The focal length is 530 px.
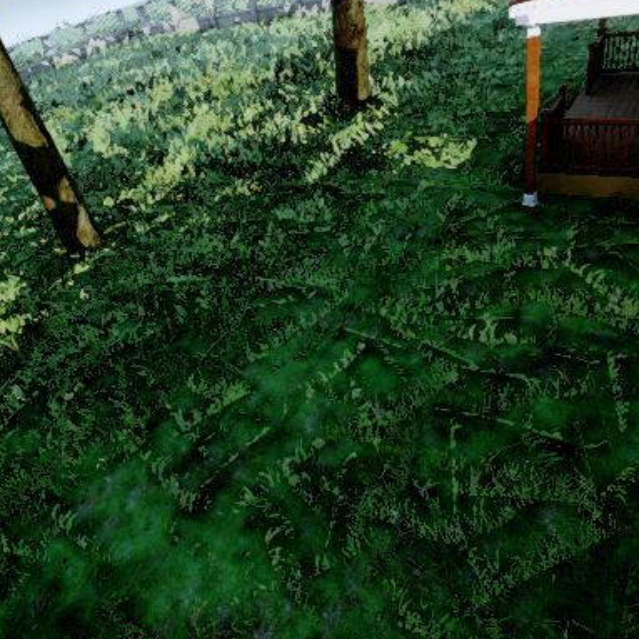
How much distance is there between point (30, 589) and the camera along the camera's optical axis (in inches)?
211

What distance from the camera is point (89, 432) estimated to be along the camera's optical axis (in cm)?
684

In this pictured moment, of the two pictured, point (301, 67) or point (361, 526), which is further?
point (301, 67)

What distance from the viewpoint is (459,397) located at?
20.6 ft

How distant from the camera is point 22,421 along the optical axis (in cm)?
727

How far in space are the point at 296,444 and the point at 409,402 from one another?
1383 mm

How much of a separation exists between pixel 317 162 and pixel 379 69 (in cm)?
664

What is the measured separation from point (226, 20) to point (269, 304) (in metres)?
29.9

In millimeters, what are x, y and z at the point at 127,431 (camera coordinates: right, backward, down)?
(-2445, -6739, 1386)

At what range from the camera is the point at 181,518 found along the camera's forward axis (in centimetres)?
570

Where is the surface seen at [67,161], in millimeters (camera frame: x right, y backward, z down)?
(-8276, -16493, -5214)

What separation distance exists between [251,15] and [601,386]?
31488mm

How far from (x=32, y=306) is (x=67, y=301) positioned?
0.62 m

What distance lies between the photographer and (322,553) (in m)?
5.17

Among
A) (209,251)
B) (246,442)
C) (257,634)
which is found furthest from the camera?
(209,251)

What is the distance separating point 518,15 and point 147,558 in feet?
26.9

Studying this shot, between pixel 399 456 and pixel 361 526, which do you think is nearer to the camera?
pixel 361 526

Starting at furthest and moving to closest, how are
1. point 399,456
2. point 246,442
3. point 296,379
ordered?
1. point 296,379
2. point 246,442
3. point 399,456

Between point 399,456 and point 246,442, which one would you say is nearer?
point 399,456

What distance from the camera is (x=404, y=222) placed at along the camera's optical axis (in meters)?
9.45

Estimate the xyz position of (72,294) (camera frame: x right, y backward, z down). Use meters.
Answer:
(-4.62, -9.63, -0.49)

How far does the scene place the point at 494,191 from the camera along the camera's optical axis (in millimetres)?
9577

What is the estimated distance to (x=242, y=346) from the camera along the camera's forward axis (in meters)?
7.65
